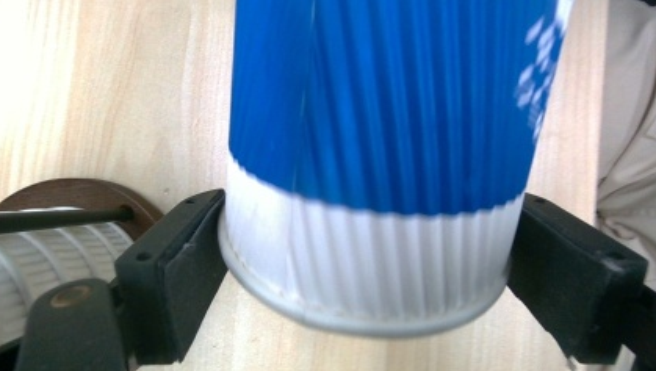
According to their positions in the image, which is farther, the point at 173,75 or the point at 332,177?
the point at 173,75

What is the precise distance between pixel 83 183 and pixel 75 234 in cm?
4.3

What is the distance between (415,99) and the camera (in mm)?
48

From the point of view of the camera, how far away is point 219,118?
185mm

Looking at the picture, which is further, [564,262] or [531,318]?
[531,318]

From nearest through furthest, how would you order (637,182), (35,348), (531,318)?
1. (35,348)
2. (531,318)
3. (637,182)

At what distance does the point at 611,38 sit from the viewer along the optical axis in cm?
26.2

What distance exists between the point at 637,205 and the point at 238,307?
29.9cm

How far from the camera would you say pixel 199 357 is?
17.9 cm

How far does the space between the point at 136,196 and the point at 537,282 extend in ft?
0.592

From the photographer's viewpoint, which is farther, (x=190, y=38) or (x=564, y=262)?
(x=190, y=38)

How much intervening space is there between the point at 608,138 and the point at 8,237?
14.94 inches

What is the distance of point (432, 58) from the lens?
0.154 ft

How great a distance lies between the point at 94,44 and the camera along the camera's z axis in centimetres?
18.6

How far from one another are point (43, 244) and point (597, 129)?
0.869 ft

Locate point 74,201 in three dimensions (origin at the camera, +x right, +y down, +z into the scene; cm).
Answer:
(-12.6, 0.8, 16.8)

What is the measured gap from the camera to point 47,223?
0.391 ft

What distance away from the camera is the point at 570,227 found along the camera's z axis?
0.067m

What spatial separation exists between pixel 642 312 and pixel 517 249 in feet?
0.081

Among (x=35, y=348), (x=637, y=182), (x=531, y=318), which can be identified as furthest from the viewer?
(x=637, y=182)

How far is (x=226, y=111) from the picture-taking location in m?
0.185

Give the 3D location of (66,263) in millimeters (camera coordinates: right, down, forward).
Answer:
(-98, 29, 126)

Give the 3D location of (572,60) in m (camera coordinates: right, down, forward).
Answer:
(0.136, -0.070, 0.188)
